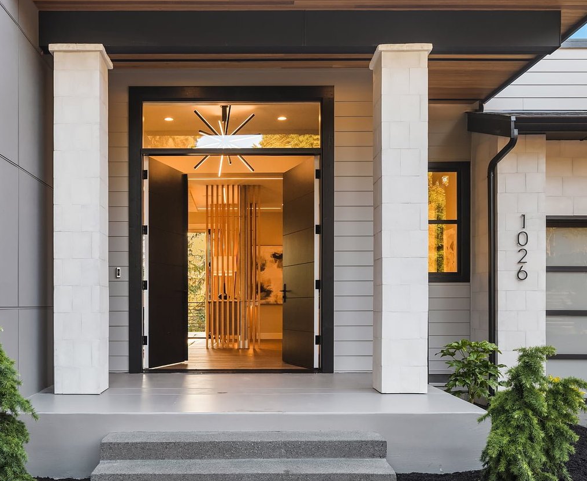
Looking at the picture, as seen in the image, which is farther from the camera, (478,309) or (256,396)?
(478,309)

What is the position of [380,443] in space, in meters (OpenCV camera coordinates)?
(0.56, 1.31, 4.95)

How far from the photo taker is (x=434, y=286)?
8.24 m

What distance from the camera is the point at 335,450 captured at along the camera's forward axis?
16.1 ft

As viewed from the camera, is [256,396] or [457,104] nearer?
[256,396]

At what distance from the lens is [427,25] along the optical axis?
6.01m

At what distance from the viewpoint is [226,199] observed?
11607mm

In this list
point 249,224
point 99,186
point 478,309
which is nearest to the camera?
point 99,186

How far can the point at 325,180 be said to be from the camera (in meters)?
7.41

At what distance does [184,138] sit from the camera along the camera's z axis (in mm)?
7361

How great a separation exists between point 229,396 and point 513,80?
413 centimetres

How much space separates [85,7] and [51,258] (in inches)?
83.0

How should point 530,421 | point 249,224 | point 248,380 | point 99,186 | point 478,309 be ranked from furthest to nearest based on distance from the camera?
1. point 249,224
2. point 478,309
3. point 248,380
4. point 99,186
5. point 530,421

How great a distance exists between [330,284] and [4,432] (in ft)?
13.0

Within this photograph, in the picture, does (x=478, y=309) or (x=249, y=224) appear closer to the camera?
(x=478, y=309)

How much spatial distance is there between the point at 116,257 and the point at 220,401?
227 centimetres

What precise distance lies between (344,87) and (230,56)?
1376 millimetres

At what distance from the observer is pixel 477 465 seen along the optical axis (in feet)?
17.1

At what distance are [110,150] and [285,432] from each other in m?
3.54

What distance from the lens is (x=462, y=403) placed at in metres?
5.56

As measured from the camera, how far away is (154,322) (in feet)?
24.4

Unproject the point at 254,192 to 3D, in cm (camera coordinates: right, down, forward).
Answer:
(-62, -77, 1163)

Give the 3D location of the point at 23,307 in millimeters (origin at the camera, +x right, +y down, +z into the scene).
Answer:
(-1988, 494, 5341)
